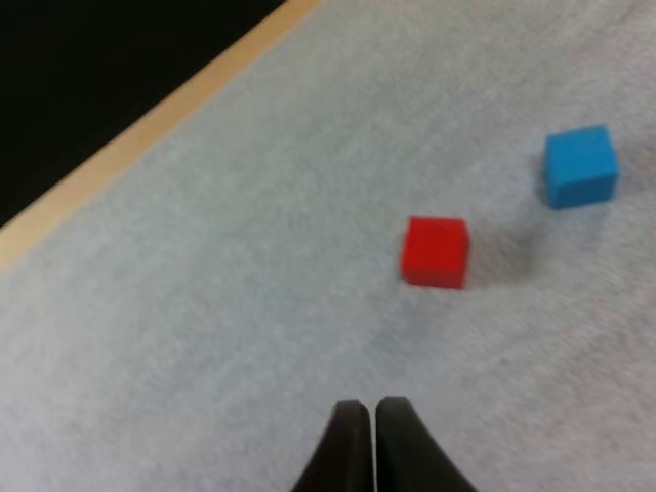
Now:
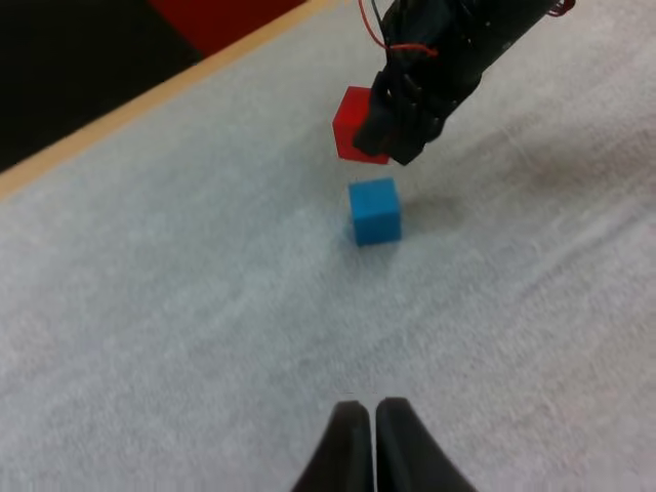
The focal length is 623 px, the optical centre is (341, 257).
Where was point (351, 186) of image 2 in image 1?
[547, 139]
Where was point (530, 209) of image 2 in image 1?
out of view
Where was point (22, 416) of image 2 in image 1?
[197, 415]
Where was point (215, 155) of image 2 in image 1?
[362, 96]
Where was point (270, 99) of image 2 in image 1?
[419, 16]
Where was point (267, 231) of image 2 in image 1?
[436, 193]
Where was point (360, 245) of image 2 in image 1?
[556, 210]
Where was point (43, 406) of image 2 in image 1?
[218, 404]
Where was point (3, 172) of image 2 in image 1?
[132, 128]
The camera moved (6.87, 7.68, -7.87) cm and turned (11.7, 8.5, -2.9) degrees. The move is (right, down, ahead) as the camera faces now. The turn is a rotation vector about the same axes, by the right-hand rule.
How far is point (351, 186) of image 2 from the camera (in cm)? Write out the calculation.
Match in image 1: (547, 139)
Lens distortion: small
Without the rotation = (547, 139) rotated by (-11.7, -8.5, 2.9) degrees = (448, 277)
Shift in x = 448 - 351 = 97 px
Pixels from centre = 448 - 341 = 107 px
Depth = (focal length * move right - pixels from centre * move ahead) / shift = (623 * 6.87 - 107 * (-7.87)) / 97 = (4280.01 - (-842.09)) / 97 = 5122.1 / 97 = 52.8 cm
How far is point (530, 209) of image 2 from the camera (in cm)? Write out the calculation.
Match in image 1: out of view, so can't triangulate
Depth by eye ~ 54.3 cm
